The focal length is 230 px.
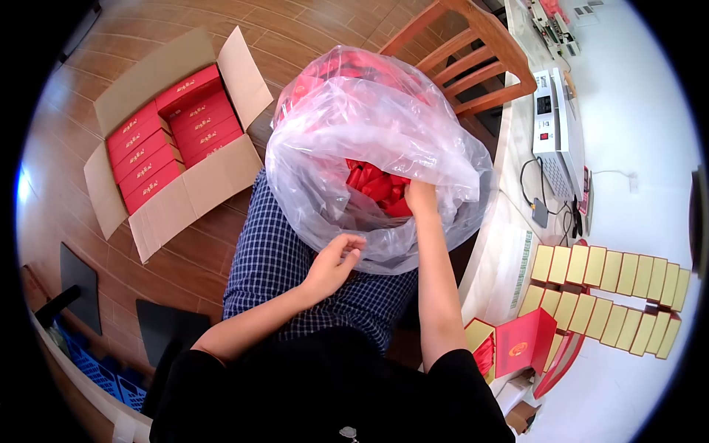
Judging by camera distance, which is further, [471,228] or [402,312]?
[402,312]

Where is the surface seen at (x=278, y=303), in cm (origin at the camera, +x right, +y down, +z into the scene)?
(-12.8, 12.3, 31.6)

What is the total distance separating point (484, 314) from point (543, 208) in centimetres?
44.6

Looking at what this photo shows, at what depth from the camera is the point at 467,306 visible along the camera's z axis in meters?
0.442

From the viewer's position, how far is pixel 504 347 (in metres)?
0.413

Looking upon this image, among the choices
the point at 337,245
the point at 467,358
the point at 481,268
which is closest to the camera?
the point at 467,358

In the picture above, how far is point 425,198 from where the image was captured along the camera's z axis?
437 mm

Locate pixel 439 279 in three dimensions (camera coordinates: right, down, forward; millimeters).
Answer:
(133, 97, 365)

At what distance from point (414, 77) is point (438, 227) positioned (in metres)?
0.364

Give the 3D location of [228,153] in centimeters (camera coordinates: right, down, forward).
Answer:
(-41.3, -21.5, 59.4)

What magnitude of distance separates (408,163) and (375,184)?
20.0cm

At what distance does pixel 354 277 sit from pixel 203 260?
701 mm

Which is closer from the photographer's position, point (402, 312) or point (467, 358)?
point (467, 358)

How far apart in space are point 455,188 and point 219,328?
0.509 meters

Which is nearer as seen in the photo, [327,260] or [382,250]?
[327,260]

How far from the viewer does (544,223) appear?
24.14 inches

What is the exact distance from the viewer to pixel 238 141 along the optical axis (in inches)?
24.21

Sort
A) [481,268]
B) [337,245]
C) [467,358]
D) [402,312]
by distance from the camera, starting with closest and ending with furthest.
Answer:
[467,358]
[337,245]
[481,268]
[402,312]

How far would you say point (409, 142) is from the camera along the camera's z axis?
35.8 cm

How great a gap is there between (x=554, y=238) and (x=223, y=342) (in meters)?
1.156

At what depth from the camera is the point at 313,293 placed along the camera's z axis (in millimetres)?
328

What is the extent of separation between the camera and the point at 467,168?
400mm

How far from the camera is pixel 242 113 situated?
59.3cm
